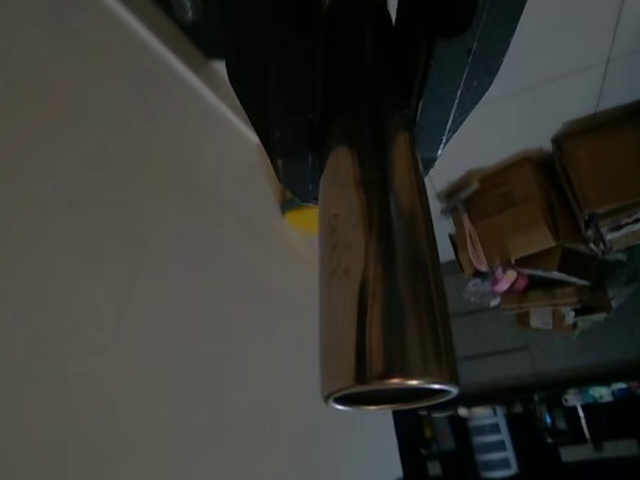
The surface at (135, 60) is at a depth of 35.5in.
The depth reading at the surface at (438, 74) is 2.8in.
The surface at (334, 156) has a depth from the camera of 2.8in.
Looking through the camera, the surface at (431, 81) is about 2.9in away.
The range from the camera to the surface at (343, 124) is 2.8in.
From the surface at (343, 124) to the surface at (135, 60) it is 37.5in.
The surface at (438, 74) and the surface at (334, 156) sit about 0.8in from each other.
